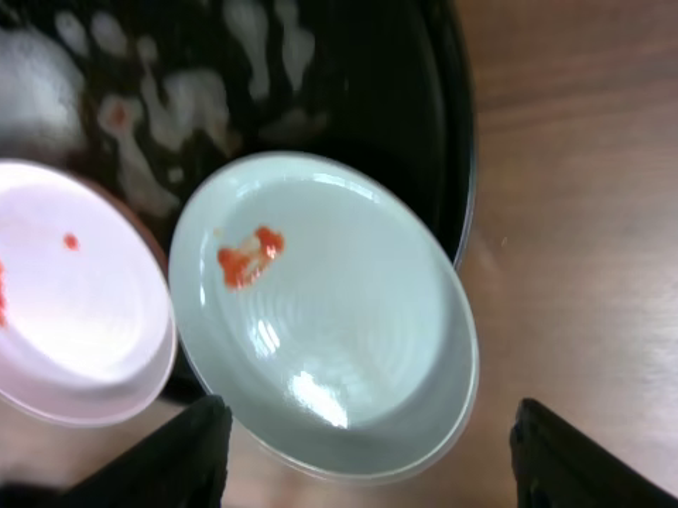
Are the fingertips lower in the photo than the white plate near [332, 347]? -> yes
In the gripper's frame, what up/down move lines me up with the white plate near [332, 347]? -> down by 9.5 cm
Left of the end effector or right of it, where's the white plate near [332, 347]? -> left
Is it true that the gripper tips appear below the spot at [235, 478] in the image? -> no
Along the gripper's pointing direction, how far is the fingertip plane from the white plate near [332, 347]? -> about 15.4 cm
